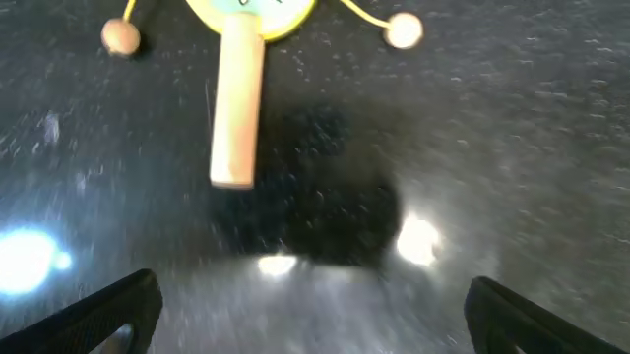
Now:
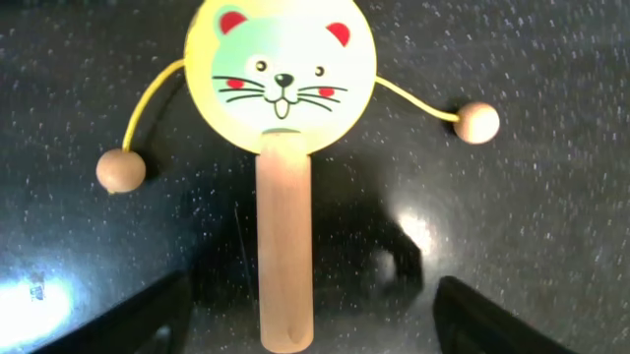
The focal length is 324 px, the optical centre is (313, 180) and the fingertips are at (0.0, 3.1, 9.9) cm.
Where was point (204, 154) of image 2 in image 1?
[186, 36]
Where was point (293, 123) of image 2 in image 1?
[251, 9]
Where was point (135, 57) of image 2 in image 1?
out of view
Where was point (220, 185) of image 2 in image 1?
[196, 62]
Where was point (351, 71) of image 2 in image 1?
out of view
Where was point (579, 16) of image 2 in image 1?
out of view
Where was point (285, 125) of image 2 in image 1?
[245, 10]
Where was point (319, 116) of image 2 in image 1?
[271, 5]
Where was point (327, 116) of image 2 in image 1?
[278, 6]
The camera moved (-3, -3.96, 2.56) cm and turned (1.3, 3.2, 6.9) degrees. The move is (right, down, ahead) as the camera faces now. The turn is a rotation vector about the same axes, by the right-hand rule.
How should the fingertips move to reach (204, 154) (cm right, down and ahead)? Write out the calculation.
In image 1: (186, 36)
Lens distortion: small
Without the rotation = (186, 36) rotated by (-1.3, -3.2, -6.9) degrees = (150, 59)
Shift in y = 59 − 154 = -95 px
Pixels from centre = 59 − 180 = -121 px
Depth = (focal length × move down − pixels from centre × move ahead) / shift = (324 × (-3.96) − (-121) × 2.56) / (-95) = (-1283.04 − (-309.76)) / (-95) = -973.28 / (-95) = 10.2 cm
Right of the camera = (x − centre x) × depth / focal length = (204 − 313) × 10.2 / 324 = -3.4 cm
Down from the camera = (y − centre y) × depth / focal length = (154 − 180) × 10.2 / 324 = -0.8 cm
From the fingertips = (right, down, depth) − fingertips = (-3.4, -0.8, 10.2) − (0.0, 3.1, 9.9) = (-3.4, -3.9, 0.3) cm
Between the fingers? no
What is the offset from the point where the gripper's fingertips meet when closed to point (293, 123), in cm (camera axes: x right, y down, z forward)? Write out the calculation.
In image 1: (251, 9)
Lens distortion: small
Without the rotation = (251, 9) rotated by (-1.3, -3.2, -6.9) degrees = (213, 26)
Shift in y = 26 − 123 = -97 px
Pixels from centre = 26 − 180 = -154 px
Depth = (focal length × move down − pixels from centre × move ahead) / shift = (324 × (-3.96) − (-154) × 2.56) / (-97) = (-1283.04 − (-394.24)) / (-97) = -888.8 / (-97) = 9.2 cm
Right of the camera = (x − centre x) × depth / focal length = (293 − 313) × 9.2 / 324 = -0.6 cm
Down from the camera = (y − centre y) × depth / focal length = (123 − 180) × 9.2 / 324 = -1.6 cm
From the fingertips = (right, down, depth) − fingertips = (-0.6, -1.6, 9.2) − (0.0, 3.1, 9.9) = (-0.6, -4.7, -0.7) cm
Between the fingers? no
